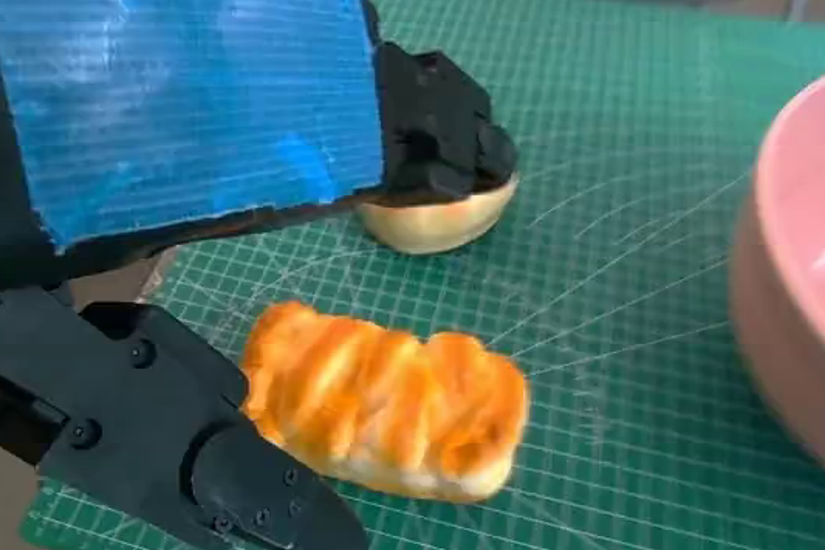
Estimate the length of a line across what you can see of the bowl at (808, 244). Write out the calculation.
Actual span ≈ 13.0 cm
Opposite edges: (806, 89), (806, 445)
Apparent span = 445 − 89 = 356 px
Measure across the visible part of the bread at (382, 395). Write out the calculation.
Actual span ≈ 5.7 cm
Opposite edges: (366, 486), (395, 331)
Apparent span = √((395 − 366)² + (486 − 331)²) = 158 px
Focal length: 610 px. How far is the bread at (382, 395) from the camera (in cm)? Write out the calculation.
Distance from the camera = focal length × actual span ÷ apparent span = 610 × 5.7 ÷ 158 = 22.0 cm
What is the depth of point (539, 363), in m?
0.268
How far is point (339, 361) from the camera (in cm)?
22.1
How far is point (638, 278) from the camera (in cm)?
29.4
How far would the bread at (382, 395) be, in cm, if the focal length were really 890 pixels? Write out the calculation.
Distance from the camera = focal length × actual span ÷ apparent span = 890 × 5.7 ÷ 158 = 32.1 cm
